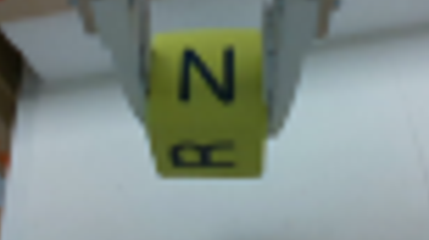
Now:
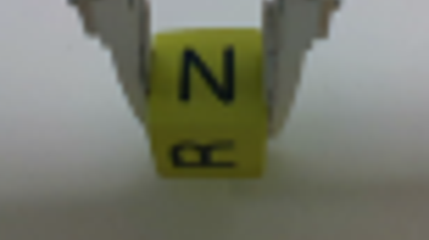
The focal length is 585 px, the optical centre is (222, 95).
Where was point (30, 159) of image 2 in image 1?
out of view
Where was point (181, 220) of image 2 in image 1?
out of view
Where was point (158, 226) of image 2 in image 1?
out of view
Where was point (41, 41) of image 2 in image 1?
[97, 186]
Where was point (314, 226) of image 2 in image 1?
out of view
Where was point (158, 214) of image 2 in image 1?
out of view
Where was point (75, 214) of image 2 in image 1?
out of view
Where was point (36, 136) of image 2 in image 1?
out of view
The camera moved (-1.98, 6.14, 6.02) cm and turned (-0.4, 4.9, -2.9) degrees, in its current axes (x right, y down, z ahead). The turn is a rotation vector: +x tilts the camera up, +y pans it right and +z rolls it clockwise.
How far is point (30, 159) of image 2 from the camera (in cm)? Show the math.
Match in image 1: out of view, so can't triangulate
Depth: about 20.5 cm
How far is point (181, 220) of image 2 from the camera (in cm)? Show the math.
Match in image 1: out of view, so can't triangulate
Depth: about 19.0 cm
